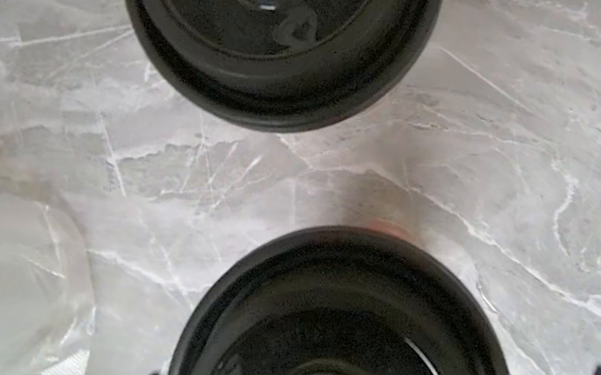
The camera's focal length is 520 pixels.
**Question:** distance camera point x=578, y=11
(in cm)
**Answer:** 27.3 cm

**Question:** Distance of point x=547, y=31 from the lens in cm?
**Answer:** 27.7 cm

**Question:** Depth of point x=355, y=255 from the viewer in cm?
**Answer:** 13.3 cm

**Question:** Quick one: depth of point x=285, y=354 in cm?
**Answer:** 12.7 cm

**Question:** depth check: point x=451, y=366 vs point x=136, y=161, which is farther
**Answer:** point x=136, y=161

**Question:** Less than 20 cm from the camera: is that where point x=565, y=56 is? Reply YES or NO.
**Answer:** NO

